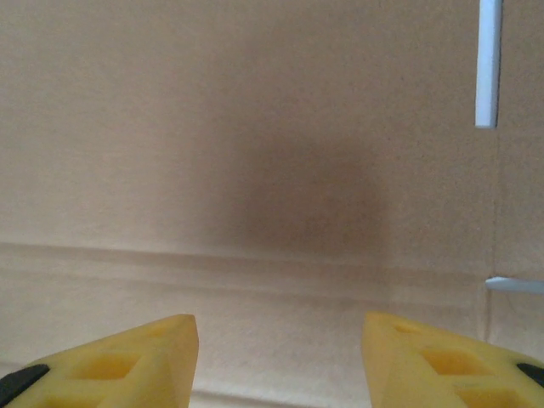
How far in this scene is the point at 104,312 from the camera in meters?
0.14

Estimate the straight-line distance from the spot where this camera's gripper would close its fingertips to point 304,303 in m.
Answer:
0.03

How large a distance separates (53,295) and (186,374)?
0.10 m

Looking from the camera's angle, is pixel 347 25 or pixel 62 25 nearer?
pixel 347 25

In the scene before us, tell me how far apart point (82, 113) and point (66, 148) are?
1.7 centimetres

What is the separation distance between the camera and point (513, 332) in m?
0.11

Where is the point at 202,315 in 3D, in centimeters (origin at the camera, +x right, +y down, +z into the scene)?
(-2.8, 4.3, 13.4)

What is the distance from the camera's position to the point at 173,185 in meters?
0.14

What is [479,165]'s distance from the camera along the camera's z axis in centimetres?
11.4

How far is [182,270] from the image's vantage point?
13.5cm

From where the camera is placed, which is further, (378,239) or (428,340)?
(378,239)

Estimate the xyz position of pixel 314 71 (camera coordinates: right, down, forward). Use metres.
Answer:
(0.016, -0.050, 0.124)

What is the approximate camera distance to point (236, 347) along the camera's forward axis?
13.1cm

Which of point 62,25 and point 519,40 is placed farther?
point 62,25

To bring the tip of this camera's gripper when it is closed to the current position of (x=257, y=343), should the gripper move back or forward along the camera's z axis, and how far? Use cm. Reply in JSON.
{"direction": "forward", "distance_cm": 3.6}

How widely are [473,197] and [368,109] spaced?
0.05 m

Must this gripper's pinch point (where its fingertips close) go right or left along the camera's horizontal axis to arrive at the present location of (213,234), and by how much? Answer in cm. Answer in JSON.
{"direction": "left", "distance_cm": 2.5}

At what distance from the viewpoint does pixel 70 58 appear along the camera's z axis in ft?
0.47

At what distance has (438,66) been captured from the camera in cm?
11.6

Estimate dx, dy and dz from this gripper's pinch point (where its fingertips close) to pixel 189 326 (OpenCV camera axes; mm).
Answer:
(-23, -3, -6)

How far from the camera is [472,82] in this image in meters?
0.11

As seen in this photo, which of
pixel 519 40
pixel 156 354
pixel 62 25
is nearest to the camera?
pixel 156 354

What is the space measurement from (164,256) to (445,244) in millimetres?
106

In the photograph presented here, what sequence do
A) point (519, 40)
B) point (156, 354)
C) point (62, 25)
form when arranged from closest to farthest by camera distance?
point (156, 354) < point (519, 40) < point (62, 25)

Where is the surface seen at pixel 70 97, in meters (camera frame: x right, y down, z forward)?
(-0.087, -0.048, 0.145)

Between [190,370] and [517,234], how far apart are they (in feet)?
0.37

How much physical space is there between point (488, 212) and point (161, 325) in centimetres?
10.9
